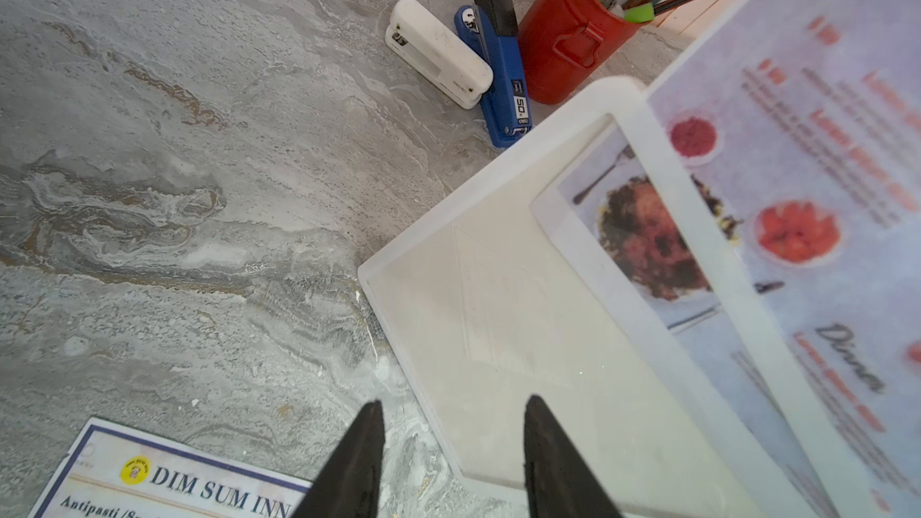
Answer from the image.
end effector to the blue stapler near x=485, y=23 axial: 31 centimeters.
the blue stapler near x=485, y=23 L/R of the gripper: Right.
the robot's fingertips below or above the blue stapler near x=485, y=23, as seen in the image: Below.
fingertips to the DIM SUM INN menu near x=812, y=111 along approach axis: 2 centimeters.
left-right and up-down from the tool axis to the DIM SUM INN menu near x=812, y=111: Right: 8 centimeters / up: 7 centimeters.
